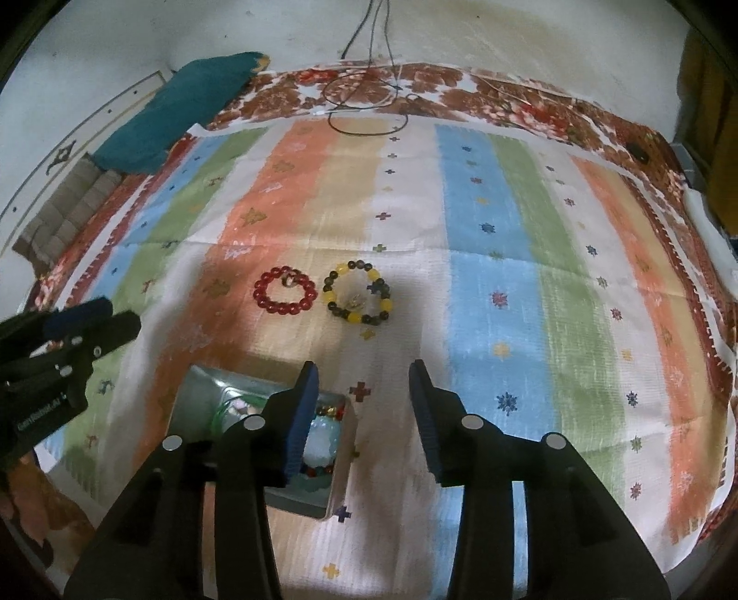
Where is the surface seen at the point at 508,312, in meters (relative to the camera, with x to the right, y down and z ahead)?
(0.153, 0.011, 0.283)

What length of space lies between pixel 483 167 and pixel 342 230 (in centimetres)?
28.9

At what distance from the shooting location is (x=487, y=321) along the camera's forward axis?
10.97 inches

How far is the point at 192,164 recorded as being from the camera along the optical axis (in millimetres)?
508

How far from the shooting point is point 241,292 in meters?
0.310

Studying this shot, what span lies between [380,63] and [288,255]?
784mm

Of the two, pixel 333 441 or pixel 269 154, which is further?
pixel 269 154

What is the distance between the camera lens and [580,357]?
9.82 inches

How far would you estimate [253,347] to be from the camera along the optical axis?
0.274 meters

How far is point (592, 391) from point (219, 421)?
0.384m

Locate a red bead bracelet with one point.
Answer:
(284, 296)

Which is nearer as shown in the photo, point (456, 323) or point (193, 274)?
point (456, 323)

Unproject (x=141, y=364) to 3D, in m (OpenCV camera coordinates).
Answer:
(-0.273, 0.075, 0.255)

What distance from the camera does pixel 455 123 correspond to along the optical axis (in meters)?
0.531

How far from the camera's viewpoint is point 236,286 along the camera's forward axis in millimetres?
314

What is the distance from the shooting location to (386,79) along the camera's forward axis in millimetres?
641

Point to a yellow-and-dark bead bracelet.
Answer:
(359, 292)

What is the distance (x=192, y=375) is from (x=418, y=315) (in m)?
0.222

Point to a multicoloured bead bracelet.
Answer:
(318, 471)

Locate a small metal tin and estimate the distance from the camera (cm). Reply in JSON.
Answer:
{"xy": [199, 388], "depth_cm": 20.7}

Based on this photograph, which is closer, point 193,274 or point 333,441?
point 333,441
